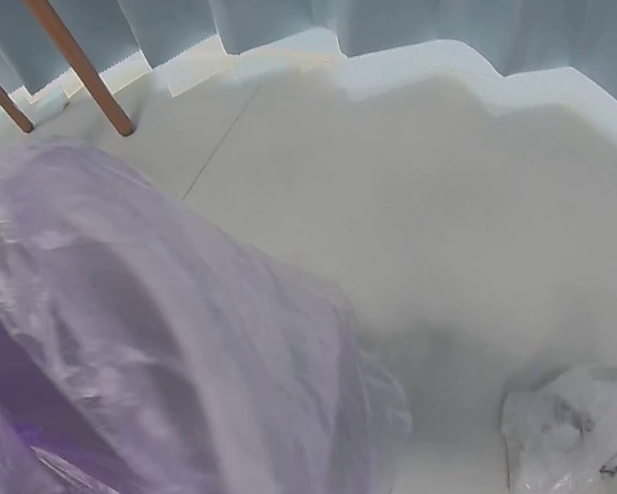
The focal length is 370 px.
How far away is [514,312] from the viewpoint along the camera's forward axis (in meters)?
0.312

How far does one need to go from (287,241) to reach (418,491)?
0.267 m

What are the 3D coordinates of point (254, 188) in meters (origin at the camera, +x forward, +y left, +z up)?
(0.444, 0.063, 0.070)

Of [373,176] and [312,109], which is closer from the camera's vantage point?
[373,176]

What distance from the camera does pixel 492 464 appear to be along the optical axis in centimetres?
24.1

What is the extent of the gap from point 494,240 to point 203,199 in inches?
13.03

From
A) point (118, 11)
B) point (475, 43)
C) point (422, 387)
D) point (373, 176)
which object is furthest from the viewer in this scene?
point (118, 11)

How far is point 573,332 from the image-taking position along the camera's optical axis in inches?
11.49

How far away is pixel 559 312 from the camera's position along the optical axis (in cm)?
30.5

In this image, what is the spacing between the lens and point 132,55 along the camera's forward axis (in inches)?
28.26

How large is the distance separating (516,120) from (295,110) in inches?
11.49

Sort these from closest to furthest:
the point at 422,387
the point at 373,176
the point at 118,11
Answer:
the point at 422,387, the point at 373,176, the point at 118,11

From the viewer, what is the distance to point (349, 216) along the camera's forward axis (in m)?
0.399

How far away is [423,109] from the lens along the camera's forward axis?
0.482m

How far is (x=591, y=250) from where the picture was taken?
33.6cm

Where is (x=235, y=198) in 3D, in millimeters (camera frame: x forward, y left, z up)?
(439, 85, 58)

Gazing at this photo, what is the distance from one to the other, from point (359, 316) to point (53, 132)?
73.3 centimetres

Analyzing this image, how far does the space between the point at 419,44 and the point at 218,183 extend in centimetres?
39.1

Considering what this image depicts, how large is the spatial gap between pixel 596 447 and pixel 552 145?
1.129 feet

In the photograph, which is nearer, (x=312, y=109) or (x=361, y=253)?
(x=361, y=253)

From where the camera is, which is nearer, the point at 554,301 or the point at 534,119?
the point at 554,301

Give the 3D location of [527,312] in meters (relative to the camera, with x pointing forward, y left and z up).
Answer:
(0.310, -0.201, -0.051)

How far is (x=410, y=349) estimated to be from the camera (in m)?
0.307
